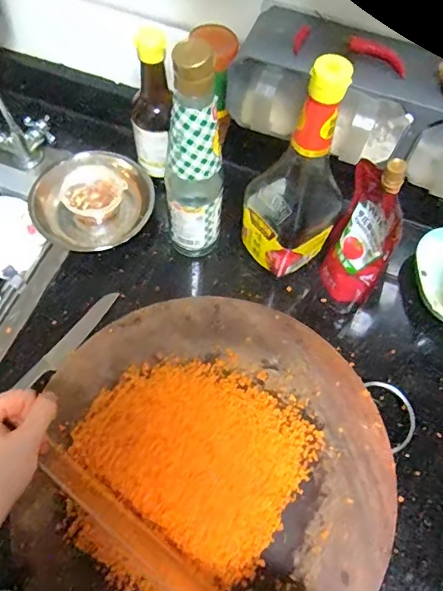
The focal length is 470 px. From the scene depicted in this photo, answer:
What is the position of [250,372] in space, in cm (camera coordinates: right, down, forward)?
(2.9, 7.7, 47.5)

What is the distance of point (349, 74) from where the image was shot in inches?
14.21

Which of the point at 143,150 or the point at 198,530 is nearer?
the point at 198,530

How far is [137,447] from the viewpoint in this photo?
0.428 m

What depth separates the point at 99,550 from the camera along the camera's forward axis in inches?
15.61

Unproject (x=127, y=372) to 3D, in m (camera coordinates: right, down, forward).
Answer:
(-0.093, 0.076, 0.467)

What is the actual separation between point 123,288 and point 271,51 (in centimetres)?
29.5

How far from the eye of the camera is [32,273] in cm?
57.5

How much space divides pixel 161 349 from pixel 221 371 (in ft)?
0.218

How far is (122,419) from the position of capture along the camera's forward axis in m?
0.440

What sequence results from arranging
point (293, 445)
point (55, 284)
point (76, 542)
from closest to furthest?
point (76, 542) → point (293, 445) → point (55, 284)

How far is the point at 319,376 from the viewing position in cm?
47.6

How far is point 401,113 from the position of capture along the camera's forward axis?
0.423 m

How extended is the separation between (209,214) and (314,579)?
358mm

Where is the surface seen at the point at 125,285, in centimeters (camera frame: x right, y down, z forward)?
(-11.3, -1.2, 55.6)

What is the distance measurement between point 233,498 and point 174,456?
6.3 cm

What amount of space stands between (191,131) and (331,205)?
0.540 feet

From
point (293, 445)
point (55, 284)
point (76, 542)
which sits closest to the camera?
point (76, 542)

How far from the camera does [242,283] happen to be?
1.885 feet

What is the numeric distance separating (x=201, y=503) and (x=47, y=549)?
0.434ft

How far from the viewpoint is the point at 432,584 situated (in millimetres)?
435

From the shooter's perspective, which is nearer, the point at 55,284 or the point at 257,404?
the point at 257,404

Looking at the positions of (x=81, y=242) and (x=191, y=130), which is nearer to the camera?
(x=191, y=130)
